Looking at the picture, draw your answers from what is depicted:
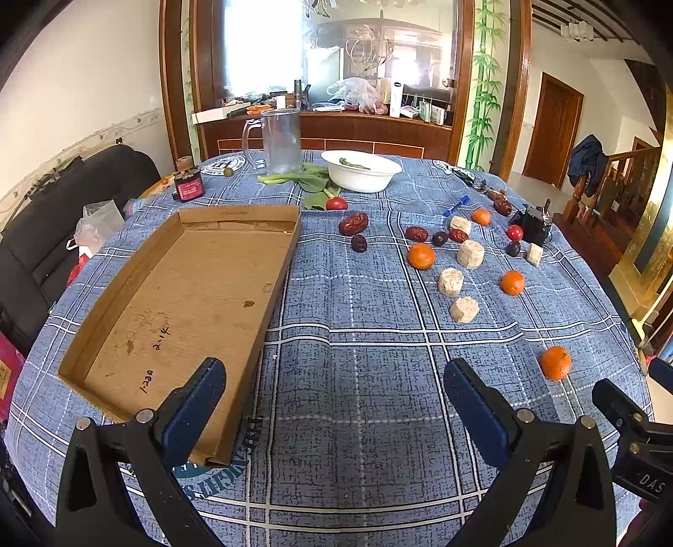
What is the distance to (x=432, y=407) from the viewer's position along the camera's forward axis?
0.180 meters

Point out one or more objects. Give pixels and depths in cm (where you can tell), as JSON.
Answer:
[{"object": "white bowl", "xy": [361, 170], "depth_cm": 39.3}, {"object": "glass jug", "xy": [280, 140]}, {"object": "red jar", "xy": [189, 188], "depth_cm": 42.9}, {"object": "black chair", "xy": [50, 219]}, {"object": "empty cardboard tray", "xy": [125, 290], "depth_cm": 24.4}]

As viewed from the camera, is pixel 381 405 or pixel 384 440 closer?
pixel 384 440

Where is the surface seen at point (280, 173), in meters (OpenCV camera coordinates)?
(-0.113, -0.228, 0.495)

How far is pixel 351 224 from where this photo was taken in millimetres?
339

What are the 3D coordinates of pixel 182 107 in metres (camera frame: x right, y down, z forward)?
(-0.896, -1.030, 1.054)

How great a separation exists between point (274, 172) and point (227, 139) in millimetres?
828

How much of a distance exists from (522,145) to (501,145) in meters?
3.676

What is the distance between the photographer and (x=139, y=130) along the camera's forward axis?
1012mm

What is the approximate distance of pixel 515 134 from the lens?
0.730 metres

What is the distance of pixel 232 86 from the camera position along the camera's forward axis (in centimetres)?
102.2

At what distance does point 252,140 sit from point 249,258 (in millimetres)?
977

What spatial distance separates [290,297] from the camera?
26.1cm

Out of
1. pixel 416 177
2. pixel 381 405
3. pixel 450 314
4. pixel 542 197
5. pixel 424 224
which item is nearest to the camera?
pixel 381 405

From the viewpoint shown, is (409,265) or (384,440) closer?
(384,440)

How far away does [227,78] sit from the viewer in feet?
3.245

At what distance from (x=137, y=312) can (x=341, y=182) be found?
37.8 centimetres

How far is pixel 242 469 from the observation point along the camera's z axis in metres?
0.139
